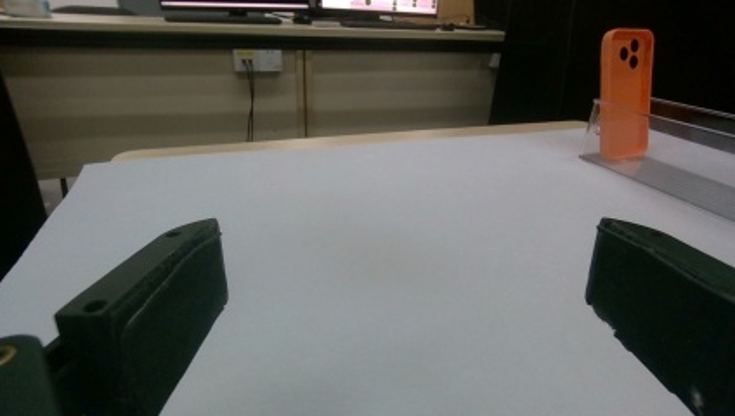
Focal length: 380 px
Prompt: What's the depth to the orange phone case at 626,91? Roughly is fine. Don't use digits.
Response: Four hundred fifty-six millimetres

Prompt: Checking: how far is the surface at 486,342 from my camera right now? Roughly is fine. Don't use digits.
Response: Two hundred nine millimetres

Prompt: Depth check: is the surface at 198,399 in front of the surface at 141,181 from the camera's point of view?
Response: Yes

Prompt: Between the surface at 591,155 and the surface at 565,37, what's closest to the camera?
Response: The surface at 591,155

Prompt: How far off is the surface at 321,241 from whoever took this picture? Roughly is fine. Don't use digits.
Response: Two hundred eighty-eight millimetres

